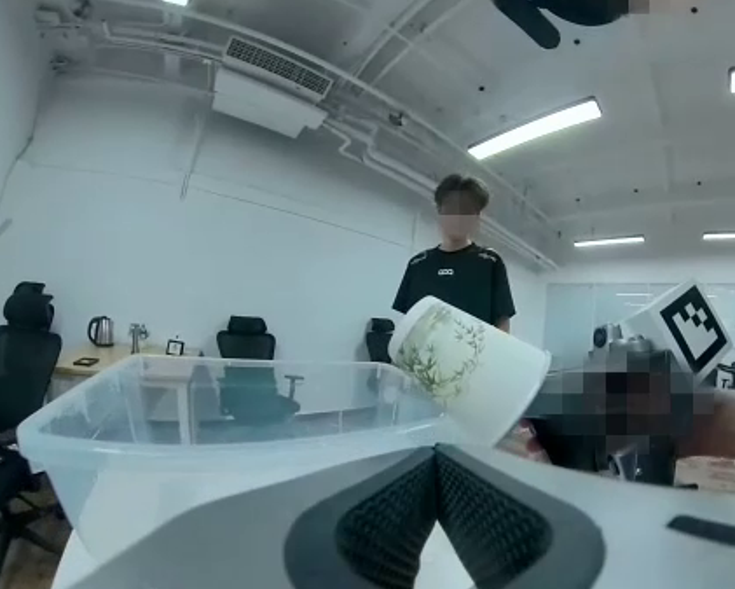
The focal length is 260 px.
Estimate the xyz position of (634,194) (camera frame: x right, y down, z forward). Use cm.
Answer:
(436.0, -185.4, 289.9)

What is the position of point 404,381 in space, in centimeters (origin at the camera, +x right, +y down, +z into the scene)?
(8.7, 22.1, 64.0)

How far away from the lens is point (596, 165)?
2696 millimetres

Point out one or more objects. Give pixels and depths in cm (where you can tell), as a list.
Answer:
- basket (210, 418): 57.8 cm
- cup (468, 366)

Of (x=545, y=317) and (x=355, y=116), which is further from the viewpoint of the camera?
(x=545, y=317)

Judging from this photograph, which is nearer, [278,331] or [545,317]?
[278,331]

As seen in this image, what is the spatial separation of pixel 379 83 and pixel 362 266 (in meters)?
2.04

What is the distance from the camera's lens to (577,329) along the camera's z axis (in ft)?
13.90

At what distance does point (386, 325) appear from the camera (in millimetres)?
3089

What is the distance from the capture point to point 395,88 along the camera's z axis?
8.227 feet

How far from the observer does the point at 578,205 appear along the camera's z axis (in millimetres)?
3754

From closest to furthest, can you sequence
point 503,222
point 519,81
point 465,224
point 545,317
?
point 465,224
point 519,81
point 503,222
point 545,317

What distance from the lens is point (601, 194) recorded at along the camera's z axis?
326.3 cm

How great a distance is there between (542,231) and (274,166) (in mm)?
4961

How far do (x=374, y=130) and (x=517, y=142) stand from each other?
4.583ft

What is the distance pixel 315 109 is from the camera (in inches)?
82.93

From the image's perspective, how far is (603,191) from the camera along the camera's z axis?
3167 mm

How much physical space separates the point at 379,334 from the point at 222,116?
2.83 meters
